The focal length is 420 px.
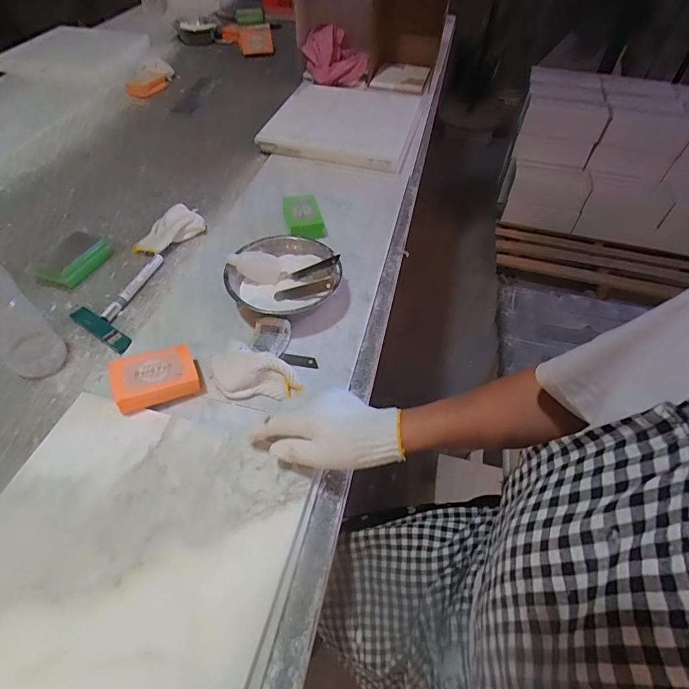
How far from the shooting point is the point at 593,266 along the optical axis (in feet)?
5.74

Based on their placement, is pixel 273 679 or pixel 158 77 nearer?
pixel 273 679

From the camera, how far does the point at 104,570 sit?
15.17 inches

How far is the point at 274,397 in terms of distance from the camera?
516 millimetres

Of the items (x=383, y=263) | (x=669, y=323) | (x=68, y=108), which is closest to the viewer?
(x=669, y=323)

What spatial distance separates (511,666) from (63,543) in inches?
15.66

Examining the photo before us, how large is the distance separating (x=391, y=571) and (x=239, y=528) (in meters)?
0.18

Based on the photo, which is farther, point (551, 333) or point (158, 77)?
point (158, 77)

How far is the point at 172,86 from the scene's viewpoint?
3.664 ft

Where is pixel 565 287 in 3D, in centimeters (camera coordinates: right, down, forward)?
(92.8, -24.0, 175.9)

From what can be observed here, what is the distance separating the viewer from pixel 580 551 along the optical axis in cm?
20.6

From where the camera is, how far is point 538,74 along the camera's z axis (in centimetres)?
193.7

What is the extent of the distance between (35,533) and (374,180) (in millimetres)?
760

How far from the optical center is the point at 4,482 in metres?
0.45

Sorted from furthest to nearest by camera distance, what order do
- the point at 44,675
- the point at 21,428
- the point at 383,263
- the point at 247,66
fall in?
the point at 247,66
the point at 383,263
the point at 21,428
the point at 44,675

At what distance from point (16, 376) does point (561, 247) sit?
1868mm

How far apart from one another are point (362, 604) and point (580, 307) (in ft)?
2.19

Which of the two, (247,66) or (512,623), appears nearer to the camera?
(512,623)

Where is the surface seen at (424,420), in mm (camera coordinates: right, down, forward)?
(81, 76, 423)

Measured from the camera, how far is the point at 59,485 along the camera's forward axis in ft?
1.42

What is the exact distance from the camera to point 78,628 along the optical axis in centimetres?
35.9

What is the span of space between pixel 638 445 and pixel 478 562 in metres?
0.26

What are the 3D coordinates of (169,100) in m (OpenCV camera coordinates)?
(-0.451, -0.629, 1.080)
